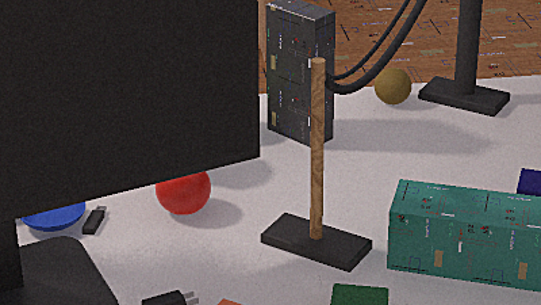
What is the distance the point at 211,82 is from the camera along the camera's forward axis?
3.828ft

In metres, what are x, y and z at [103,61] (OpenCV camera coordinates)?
(-0.166, -0.090, 1.097)

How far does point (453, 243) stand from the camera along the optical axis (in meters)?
1.19

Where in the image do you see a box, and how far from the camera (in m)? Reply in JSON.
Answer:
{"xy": [291, 65], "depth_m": 1.434}

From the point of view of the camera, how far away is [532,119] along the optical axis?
5.023 ft

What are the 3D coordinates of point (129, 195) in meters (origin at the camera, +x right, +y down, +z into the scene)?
(-0.173, 0.053, 1.363)

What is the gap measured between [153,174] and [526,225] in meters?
0.39

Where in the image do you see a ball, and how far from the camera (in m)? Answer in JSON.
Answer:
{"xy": [392, 86], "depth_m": 1.541}

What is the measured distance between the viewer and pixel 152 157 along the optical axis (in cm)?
117.4

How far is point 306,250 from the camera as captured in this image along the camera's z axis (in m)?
1.24

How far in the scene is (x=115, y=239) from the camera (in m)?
1.28

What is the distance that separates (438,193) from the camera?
48.16 inches

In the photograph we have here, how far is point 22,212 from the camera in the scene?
3.707 feet
